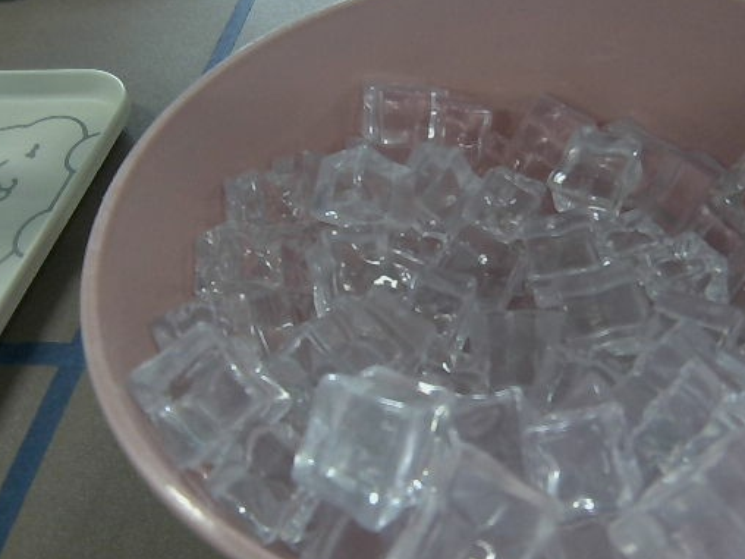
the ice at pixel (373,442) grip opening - 2.8 cm
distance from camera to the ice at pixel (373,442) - 14.5 cm
